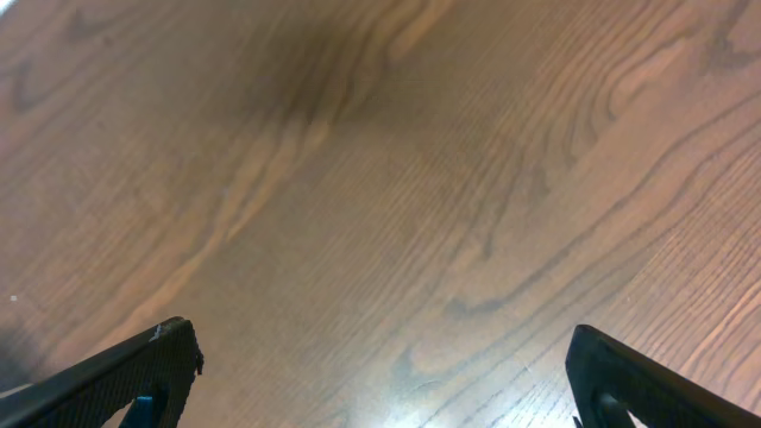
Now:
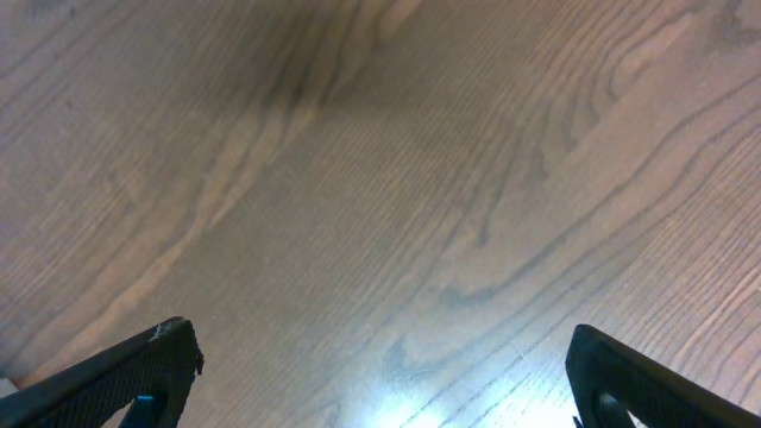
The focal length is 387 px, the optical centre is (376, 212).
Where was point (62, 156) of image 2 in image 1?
[92, 173]
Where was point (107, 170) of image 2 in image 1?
[133, 186]
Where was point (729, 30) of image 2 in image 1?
[721, 54]
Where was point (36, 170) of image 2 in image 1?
[67, 186]
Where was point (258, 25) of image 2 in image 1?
[276, 52]
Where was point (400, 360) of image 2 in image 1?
[407, 371]
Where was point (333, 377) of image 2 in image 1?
[342, 386]
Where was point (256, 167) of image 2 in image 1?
[271, 183]
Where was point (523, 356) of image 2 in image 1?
[528, 367]
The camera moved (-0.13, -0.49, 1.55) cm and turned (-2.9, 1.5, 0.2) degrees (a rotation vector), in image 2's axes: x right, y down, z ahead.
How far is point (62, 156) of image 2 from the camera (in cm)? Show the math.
Same point in image 1: (92, 173)
Lens distortion: small
With the camera's turn undone = (92, 173) rotated by (2.9, -1.5, -0.2) degrees = (74, 153)
Disparity in x = 74 - 62 = 12 px
Pixels from centre = 74 - 376 = -302 px
Depth = (focal length × move right - pixels from centre × move ahead) / disparity = (387 × (-0.13) - (-302) × 1.55) / 12 = (-50.31 - (-468.1)) / 12 = 417.79 / 12 = 34.8 cm
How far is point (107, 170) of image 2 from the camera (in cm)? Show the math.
Same point in image 1: (133, 186)
Lens distortion: small
With the camera's turn undone = (133, 186) rotated by (2.9, -1.5, -0.2) degrees = (117, 167)
Disparity in x = 117 - 107 = 10 px
Pixels from centre = 117 - 376 = -259 px
Depth = (focal length × move right - pixels from centre × move ahead) / disparity = (387 × (-0.13) - (-259) × 1.55) / 10 = (-50.31 - (-401.45)) / 10 = 351.14 / 10 = 35.1 cm
